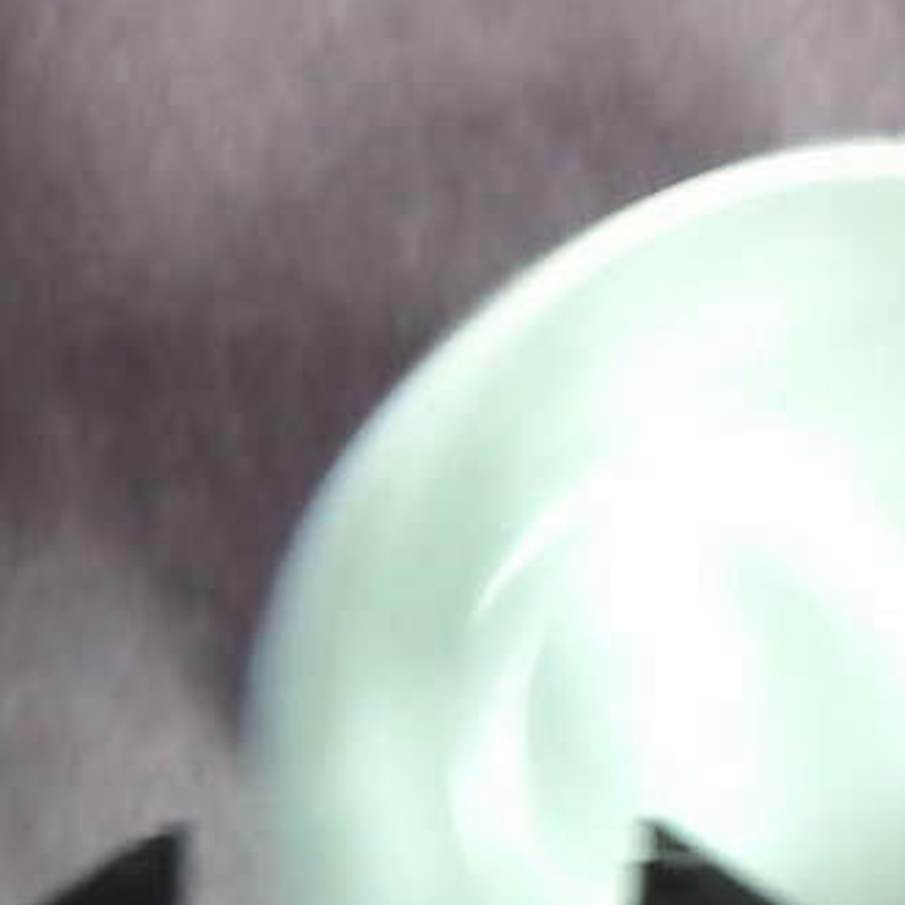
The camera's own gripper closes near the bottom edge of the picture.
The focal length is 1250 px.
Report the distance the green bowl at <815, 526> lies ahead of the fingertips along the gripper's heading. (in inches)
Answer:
3.6 inches more.
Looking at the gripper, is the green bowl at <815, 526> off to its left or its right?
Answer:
Looks like right.
